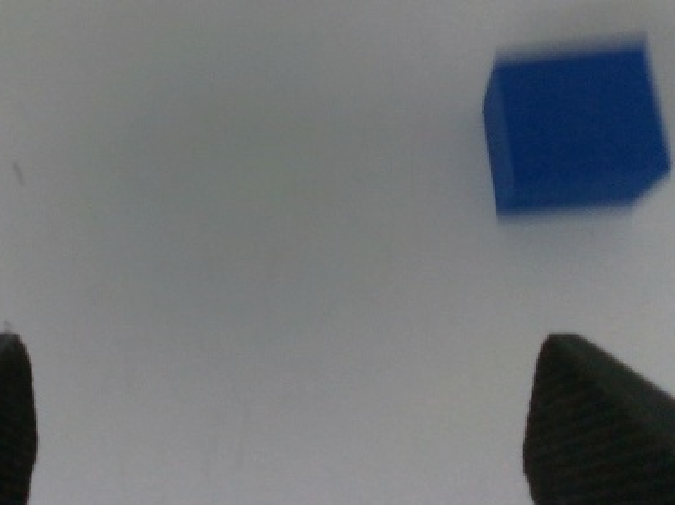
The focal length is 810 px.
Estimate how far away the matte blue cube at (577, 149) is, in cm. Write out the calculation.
True span ≈ 5.9 cm
Opposite edges: (564, 52), (586, 206)
Apparent span = √((586 − 564)² + (206 − 52)²) = 156 px
Distance = focal length × true span ÷ apparent span = 810 × 5.9 ÷ 156 = 30.6 cm
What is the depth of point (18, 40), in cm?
38.9
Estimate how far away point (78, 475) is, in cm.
32.4
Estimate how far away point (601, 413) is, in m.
0.096
